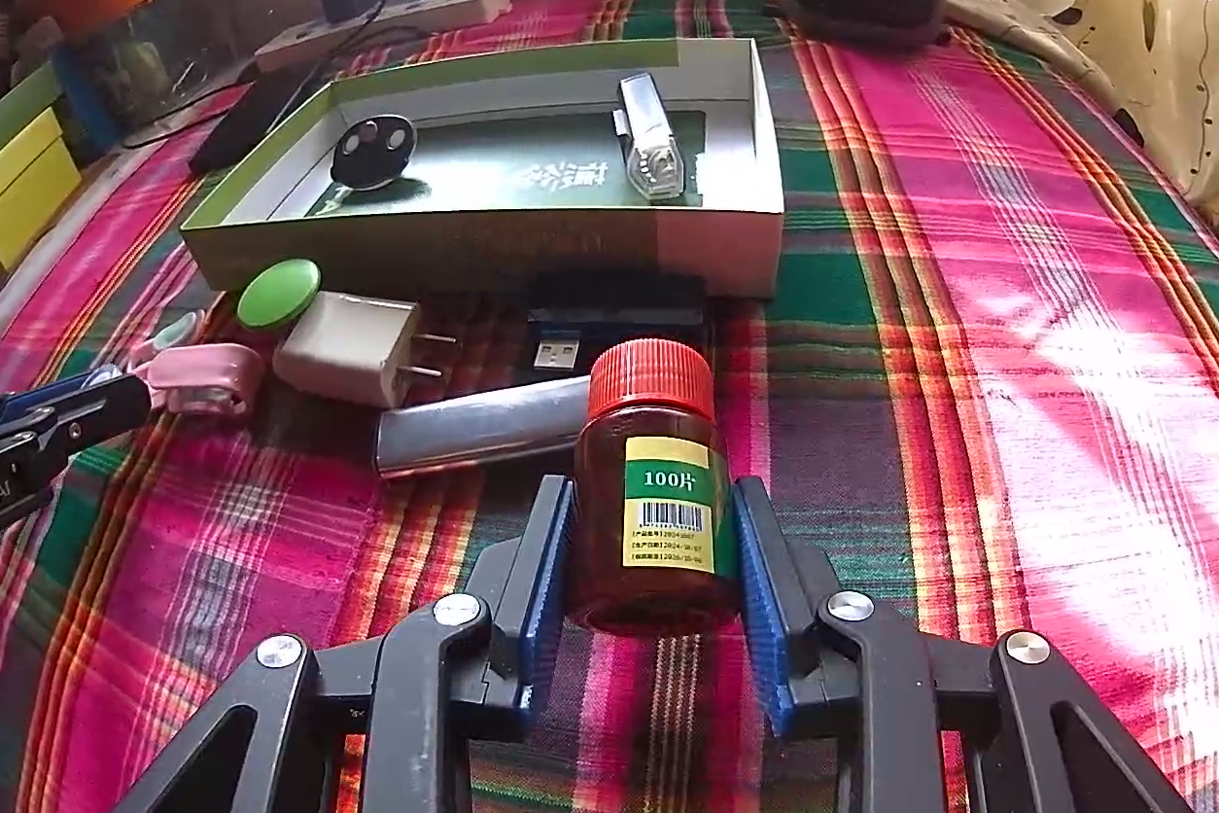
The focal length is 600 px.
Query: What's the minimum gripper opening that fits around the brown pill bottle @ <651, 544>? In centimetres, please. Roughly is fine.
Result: Around 3 centimetres
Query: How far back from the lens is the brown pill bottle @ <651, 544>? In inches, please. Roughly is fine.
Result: Around 4 inches
